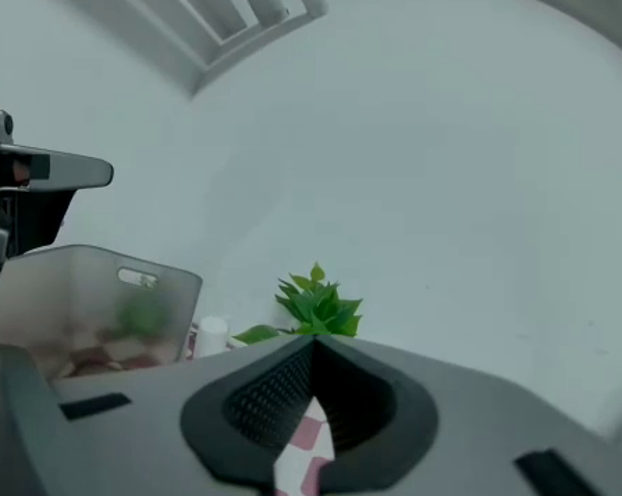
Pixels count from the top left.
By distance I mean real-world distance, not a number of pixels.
Tell me the distance between point x=174, y=281 and point x=124, y=224. Use a full sentence.
In the real scene, point x=174, y=281 and point x=124, y=224 are separated by 0.520 m, point to point.

Estimate depth: point x=188, y=246. Use a full sentence.
The distance from the camera to point x=188, y=246 is 0.651 m.

Of point x=210, y=128 and point x=365, y=267, which one is farther from the camera? Use a full sentence.
Out of point x=365, y=267 and point x=210, y=128, the one further from the camera is point x=210, y=128.

i need the depth for point x=124, y=224
Use a full sentence.
The picture puts point x=124, y=224 at a depth of 0.623 m.

Estimate how far from the lens point x=370, y=206 is. Use a full sentence.
From where the picture was taken, point x=370, y=206 is about 0.492 m away.

At what distance from the camera does point x=174, y=281 appear? Use a full sentence.
The estimated depth of point x=174, y=281 from the camera is 0.362 m.

